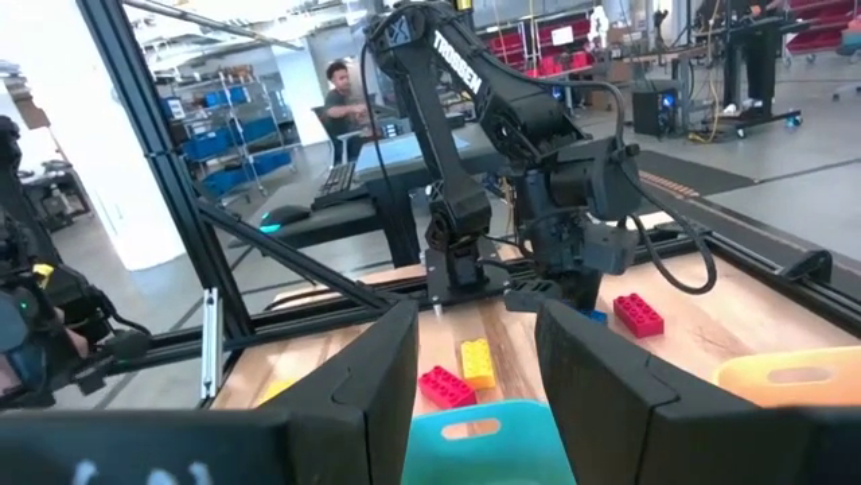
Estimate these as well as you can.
Needed: the hand-frame displacement taking the fingertips to the orange bin at pixel (809, 377).

right by 273 mm, down by 156 mm, forward by 176 mm

Does the end effector have to travel left to line up with the teal bin at pixel (515, 456)?

no

What is the distance between the camera and the teal bin at pixel (515, 456)?

350 mm

Please tell me how far I should go up or down in the gripper's frame to center on the teal bin at pixel (515, 456).

down by 229 mm

